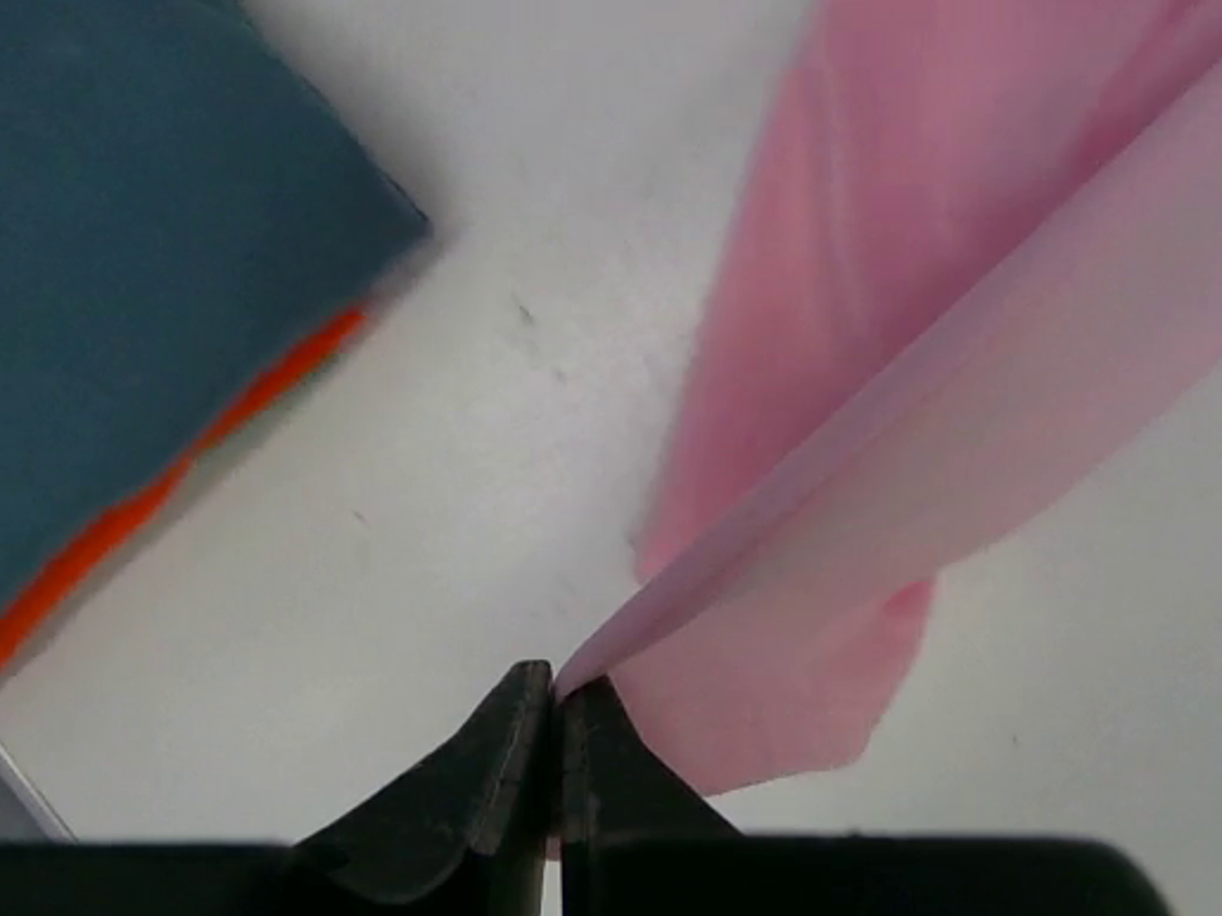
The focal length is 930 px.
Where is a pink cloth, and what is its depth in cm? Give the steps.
Pixel: (1028, 205)
Opposite edges: (762, 147), (1090, 466)
Size in pixels = √((1090 - 762)² + (466 - 147)²) = 458 px
Real size ≈ 15.0 cm
Depth = focal length · real size / size in pixels = 930 · 15.0 / 458 = 30.5 cm
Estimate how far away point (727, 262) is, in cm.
30.5
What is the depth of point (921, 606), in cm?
32.4
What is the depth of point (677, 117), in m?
0.297
